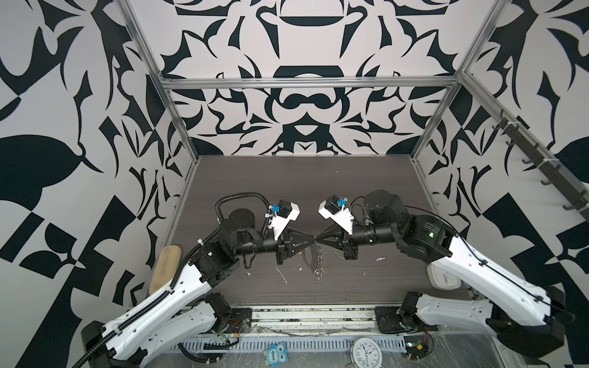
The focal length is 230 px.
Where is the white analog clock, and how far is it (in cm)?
(365, 352), 66.7 cm
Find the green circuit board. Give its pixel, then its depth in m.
(417, 346), 0.710 m
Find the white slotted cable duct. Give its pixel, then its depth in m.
(294, 344), 0.714 m
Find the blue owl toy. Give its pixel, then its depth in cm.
(276, 354), 67.9 cm
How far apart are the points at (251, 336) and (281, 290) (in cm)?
16.2
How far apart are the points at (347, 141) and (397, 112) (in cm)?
26.8
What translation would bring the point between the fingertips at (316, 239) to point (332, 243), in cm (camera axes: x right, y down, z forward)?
3.8, 0.4, -1.9
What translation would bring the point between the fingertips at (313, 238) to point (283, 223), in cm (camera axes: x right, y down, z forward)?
-7.4, -5.2, -6.4
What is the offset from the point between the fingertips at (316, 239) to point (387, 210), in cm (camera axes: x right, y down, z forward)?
12.8, -9.4, -14.2
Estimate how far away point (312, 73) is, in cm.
95.1
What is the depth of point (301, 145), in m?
1.24
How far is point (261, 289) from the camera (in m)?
0.83
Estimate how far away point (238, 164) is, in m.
1.23
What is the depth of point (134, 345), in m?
0.41
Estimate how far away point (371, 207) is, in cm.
46.4
